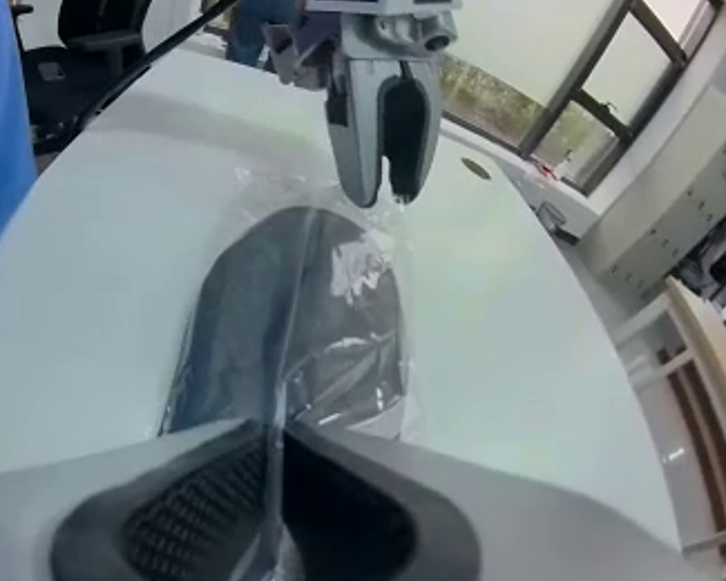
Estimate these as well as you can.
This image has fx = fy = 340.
sensor-to-surface at 470,351 distance ... 26.6 cm
the surface at 548,325 depth estimate ... 34.5 cm
closer: the surface at 512,5 or the surface at 514,121 ... the surface at 512,5
3D dist the surface at 566,88 to the surface at 253,215 ... 291.9 cm
more distant of the surface at 253,215 / the surface at 566,88 ... the surface at 566,88
the surface at 36,235 distance from viewpoint ... 13.9 cm
